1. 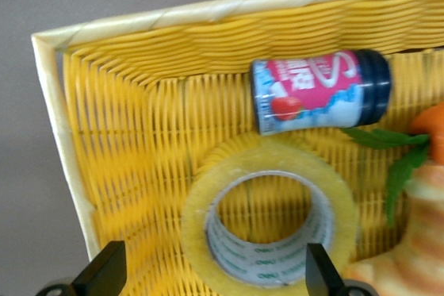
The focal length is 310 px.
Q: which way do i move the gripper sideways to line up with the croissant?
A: Right
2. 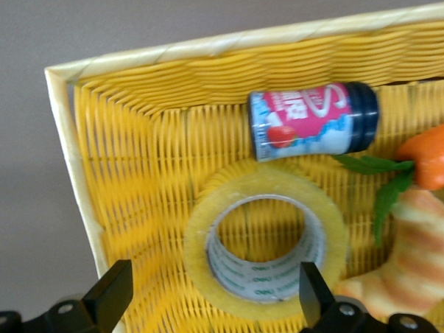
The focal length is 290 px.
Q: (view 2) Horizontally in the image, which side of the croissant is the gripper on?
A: Left
